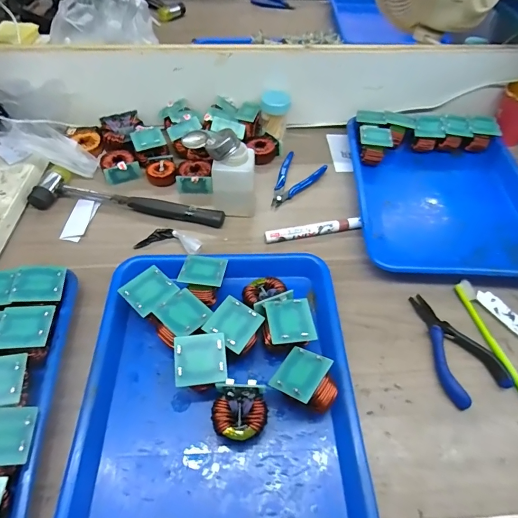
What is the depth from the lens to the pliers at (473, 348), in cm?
40.1
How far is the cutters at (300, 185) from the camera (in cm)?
56.5
